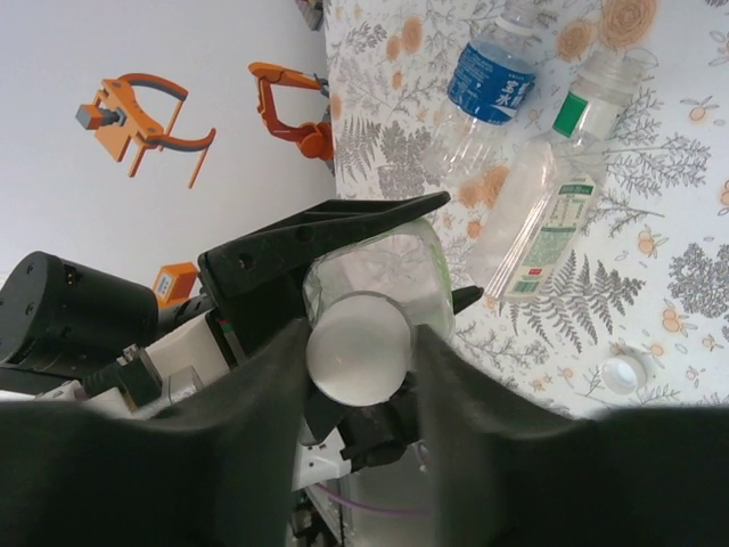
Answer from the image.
1. Tracing a straight line with your finger from the white cap @ (359, 348) toward the loose cap @ (624, 372), do you move right or left?
Right
2. From the camera's spot, on which side of the loose cap @ (624, 372) should I tell someone to look for the white cap @ (359, 348), left or right?
Left
3. If a depth map placed the loose cap @ (624, 372) at the distance where the white cap @ (359, 348) really is, would the mapped distance for the loose cap @ (624, 372) be too high or too low?
Too low
4. Compared with the white cap @ (359, 348), does the loose cap @ (624, 372) need the focus ring turned more toward minimum focus?
No
